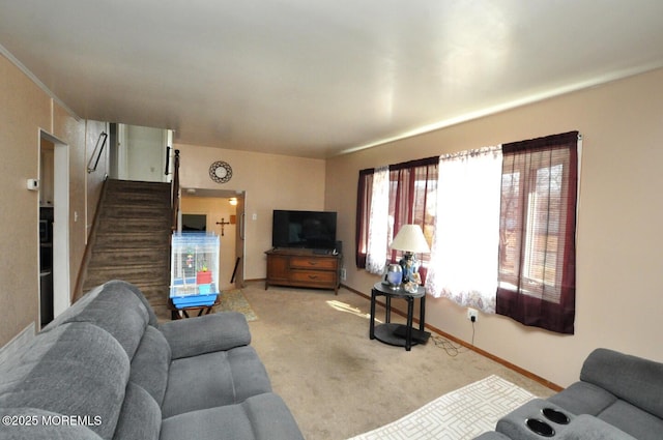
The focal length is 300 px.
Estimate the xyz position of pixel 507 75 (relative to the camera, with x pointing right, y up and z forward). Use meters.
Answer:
(1.30, 1.07, 2.21)

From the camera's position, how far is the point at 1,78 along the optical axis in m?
2.07

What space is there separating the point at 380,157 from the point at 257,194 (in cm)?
244

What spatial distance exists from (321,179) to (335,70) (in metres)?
3.98

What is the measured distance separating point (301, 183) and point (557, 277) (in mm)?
4471

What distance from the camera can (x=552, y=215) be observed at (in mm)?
2518

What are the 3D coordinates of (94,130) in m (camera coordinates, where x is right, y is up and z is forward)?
(-3.62, 1.36, 4.57)

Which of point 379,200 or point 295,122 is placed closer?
point 295,122

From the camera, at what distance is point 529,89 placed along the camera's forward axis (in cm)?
244

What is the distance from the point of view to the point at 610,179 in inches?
88.2

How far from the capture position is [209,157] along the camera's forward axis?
523cm

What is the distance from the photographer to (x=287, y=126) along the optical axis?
380cm

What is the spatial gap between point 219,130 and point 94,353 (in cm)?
357

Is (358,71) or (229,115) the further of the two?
(229,115)

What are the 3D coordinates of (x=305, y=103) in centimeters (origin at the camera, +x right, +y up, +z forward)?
(-26, 115, 294)

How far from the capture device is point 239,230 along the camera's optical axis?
590 cm

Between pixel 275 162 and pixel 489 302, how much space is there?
4.31 meters

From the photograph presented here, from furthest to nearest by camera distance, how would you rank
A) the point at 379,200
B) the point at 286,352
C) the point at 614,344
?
the point at 379,200 → the point at 286,352 → the point at 614,344

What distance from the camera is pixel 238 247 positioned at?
6.11 meters

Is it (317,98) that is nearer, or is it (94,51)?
(94,51)

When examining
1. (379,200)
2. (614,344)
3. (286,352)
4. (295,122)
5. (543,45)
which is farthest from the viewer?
(379,200)

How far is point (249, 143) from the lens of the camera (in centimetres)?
485

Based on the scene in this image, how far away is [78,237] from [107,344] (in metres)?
3.48
